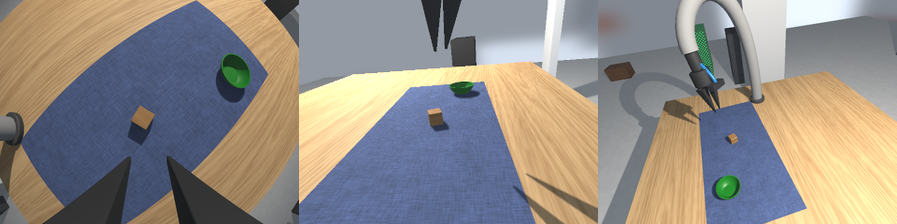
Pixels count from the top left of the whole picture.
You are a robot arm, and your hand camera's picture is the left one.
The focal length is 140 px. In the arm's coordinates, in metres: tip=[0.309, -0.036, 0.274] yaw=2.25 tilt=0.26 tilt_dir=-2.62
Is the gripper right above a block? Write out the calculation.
Block: pixel (142, 117)
Where the gripper would land: (144, 141)
Offset right in the picture ≈ -0.004 m
Offset up in the picture ≈ 0.044 m
Picture right, in the arm's axes = (cos(yaw), sin(yaw)) = (cos(2.25), sin(2.25)) = (-0.628, 0.778)
Picture up, in the arm's axes = (-sin(yaw), cos(yaw)) = (-0.778, -0.628)
Move = offset right × picture right + offset up × picture up = -0.004 × (-0.628, 0.778) + 0.044 × (-0.778, -0.628) = (-0.032, -0.031) m
New position = tip + move = (0.309, -0.036) + (-0.032, -0.031) = (0.277, -0.067) m
Distance to move = √((-0.032)² + (-0.031)²) = 0.045 m
Lined up (within 0.02 m)? 0.045 ≥ 0.02, so no
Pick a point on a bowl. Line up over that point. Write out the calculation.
Bowl: pixel (235, 71)
Where the gripper would land: (144, 141)
Offset right in the picture ≈ 0.233 m
Offset up in the picture ≈ 0.161 m
Picture right, in the arm's axes = (cos(yaw), sin(yaw)) = (cos(2.25), sin(2.25)) = (-0.628, 0.778)
Picture up, in the arm's axes = (-sin(yaw), cos(yaw)) = (-0.778, -0.628)
Move = offset right × picture right + offset up × picture up = 0.233 × (-0.628, 0.778) + 0.161 × (-0.778, -0.628) = (-0.272, 0.080) m
New position = tip + move = (0.309, -0.036) + (-0.272, 0.080) = (0.037, 0.044) m
Distance to move = √((-0.272)² + 0.080²) = 0.284 m
Lined up already (within 0.02 m)? 0.284 ≥ 0.02, so no
